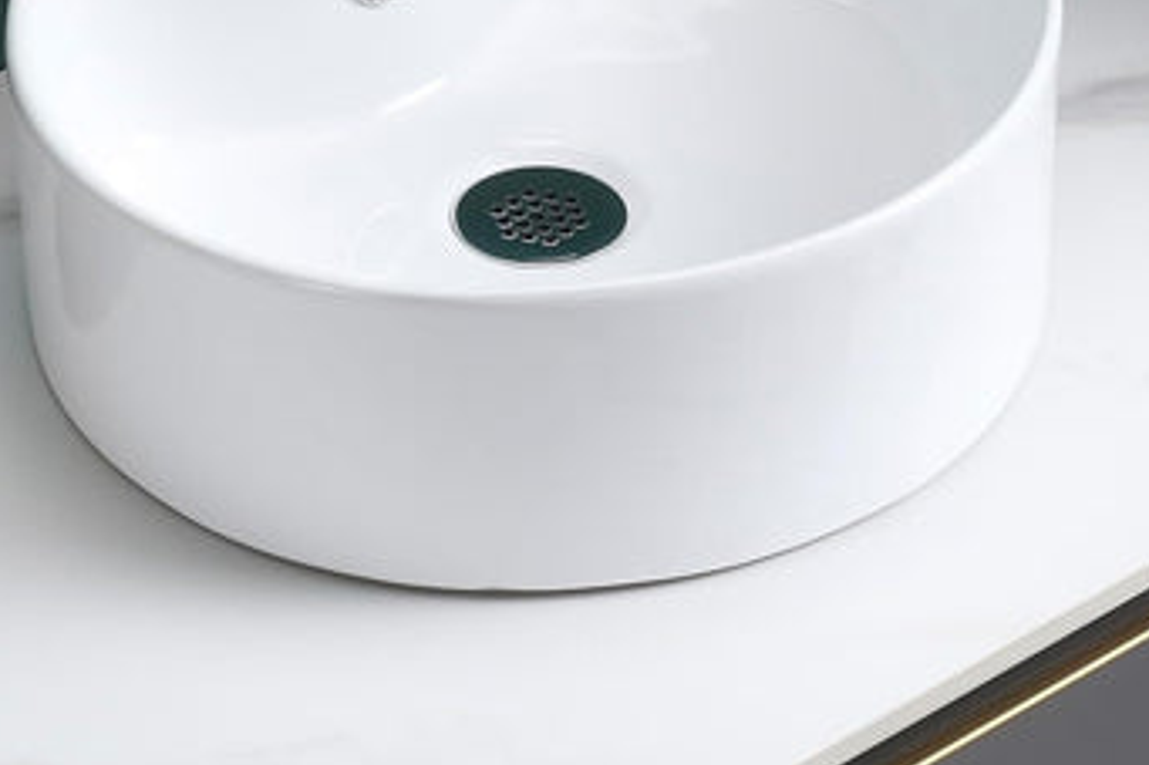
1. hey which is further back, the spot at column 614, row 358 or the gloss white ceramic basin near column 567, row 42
The gloss white ceramic basin near column 567, row 42.
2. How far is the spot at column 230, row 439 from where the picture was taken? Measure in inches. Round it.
71 in.
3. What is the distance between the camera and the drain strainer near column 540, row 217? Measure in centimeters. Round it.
200 cm.
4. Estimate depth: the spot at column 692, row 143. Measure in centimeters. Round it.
204 cm.
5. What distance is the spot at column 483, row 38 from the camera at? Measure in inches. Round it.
82 in.
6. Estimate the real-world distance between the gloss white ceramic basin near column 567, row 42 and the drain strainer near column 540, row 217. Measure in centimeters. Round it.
11 cm.
